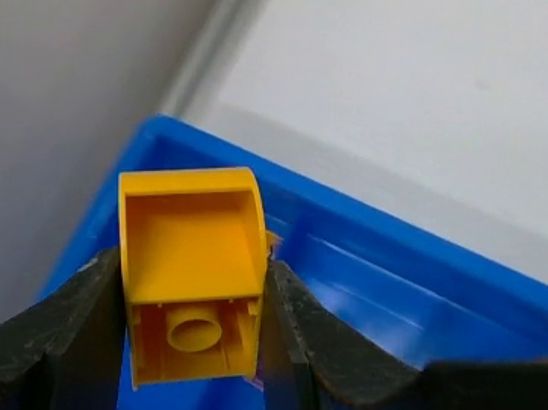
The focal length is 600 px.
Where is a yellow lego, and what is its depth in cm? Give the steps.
Position in the image: (193, 223)
Endpoints: (189, 170), (202, 377)
Apparent size = √((202 − 189)² + (377 − 170)²) = 207 px
Real size ≈ 5.2 cm
Distance = focal length × real size / apparent size = 600 × 5.2 / 207 = 15.1 cm
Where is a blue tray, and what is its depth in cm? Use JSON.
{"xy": [424, 297], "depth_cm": 32.6}
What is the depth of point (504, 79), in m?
0.359
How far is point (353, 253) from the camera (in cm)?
33.8
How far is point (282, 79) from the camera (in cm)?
39.5
